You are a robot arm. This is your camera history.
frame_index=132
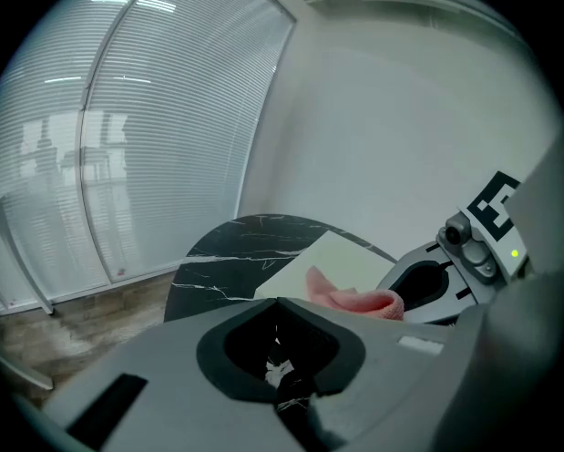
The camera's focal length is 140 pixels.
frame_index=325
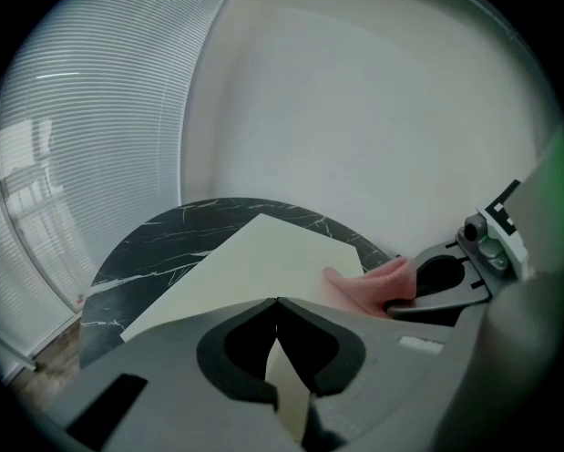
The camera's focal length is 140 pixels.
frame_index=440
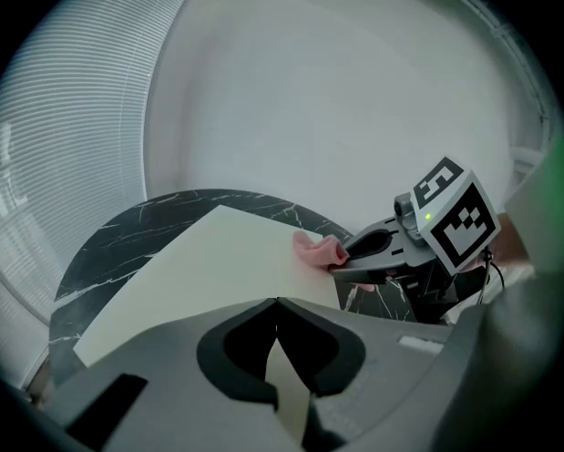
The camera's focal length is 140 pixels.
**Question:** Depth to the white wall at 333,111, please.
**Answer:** The distance from the camera to the white wall at 333,111 comes out to 23.4 in.

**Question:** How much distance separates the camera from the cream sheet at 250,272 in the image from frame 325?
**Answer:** The cream sheet at 250,272 in the image from frame 325 sits 6.7 in from the camera.

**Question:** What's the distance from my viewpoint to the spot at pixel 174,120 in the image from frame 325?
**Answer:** The z-distance from the camera to the spot at pixel 174,120 in the image from frame 325 is 24.0 in.

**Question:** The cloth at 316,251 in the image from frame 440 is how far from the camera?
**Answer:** Relative to the camera, the cloth at 316,251 in the image from frame 440 sits at a depth of 7.3 in.

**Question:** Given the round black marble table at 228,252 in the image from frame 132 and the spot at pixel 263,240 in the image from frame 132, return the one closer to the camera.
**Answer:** The nearer to the camera, of the round black marble table at 228,252 in the image from frame 132 and the spot at pixel 263,240 in the image from frame 132, is the round black marble table at 228,252 in the image from frame 132.

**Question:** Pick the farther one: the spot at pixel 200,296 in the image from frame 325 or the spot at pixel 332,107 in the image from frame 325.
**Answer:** From the camera's viewpoint, the farther of the spot at pixel 200,296 in the image from frame 325 and the spot at pixel 332,107 in the image from frame 325 is the spot at pixel 332,107 in the image from frame 325.

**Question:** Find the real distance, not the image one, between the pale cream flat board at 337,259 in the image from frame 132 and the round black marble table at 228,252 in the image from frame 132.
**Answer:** The straight-line distance between the pale cream flat board at 337,259 in the image from frame 132 and the round black marble table at 228,252 in the image from frame 132 is 8.7 in.

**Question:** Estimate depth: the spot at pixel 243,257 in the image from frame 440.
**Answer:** Seen from the camera, the spot at pixel 243,257 in the image from frame 440 lies at a depth of 7.2 in.

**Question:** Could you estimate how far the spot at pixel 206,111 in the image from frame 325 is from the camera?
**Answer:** Looking through the camera, the spot at pixel 206,111 in the image from frame 325 is about 29.4 in away.

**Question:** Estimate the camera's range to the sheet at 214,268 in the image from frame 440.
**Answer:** The z-distance from the camera to the sheet at 214,268 in the image from frame 440 is 6.0 in.

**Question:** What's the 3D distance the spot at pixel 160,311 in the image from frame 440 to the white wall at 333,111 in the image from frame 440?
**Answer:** The distance separating the spot at pixel 160,311 in the image from frame 440 and the white wall at 333,111 in the image from frame 440 is roughly 37.1 in.

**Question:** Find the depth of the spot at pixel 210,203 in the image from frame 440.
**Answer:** The distance between the lens and the spot at pixel 210,203 in the image from frame 440 is 15.6 in.

